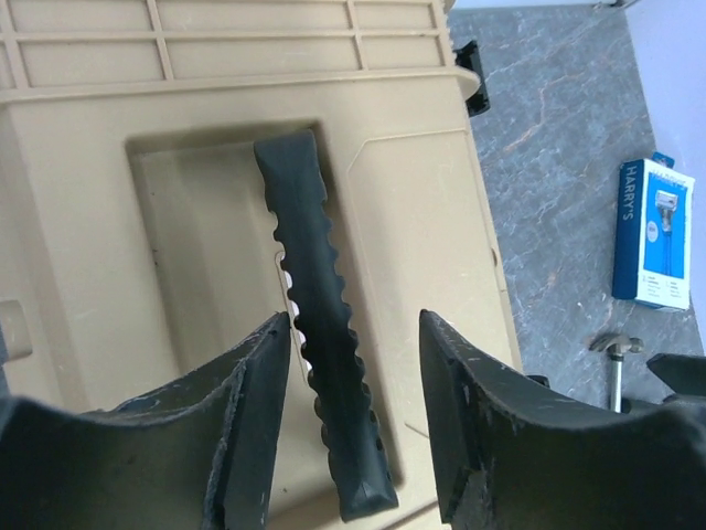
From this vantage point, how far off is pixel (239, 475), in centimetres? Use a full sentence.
Pixel (239, 475) lies at roughly 8.7 centimetres from the camera.
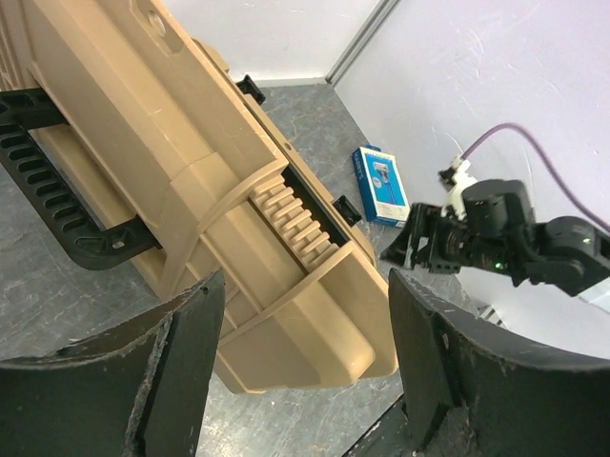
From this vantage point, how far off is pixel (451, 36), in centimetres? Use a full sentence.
Pixel (451, 36) lies at roughly 79.8 centimetres from the camera.
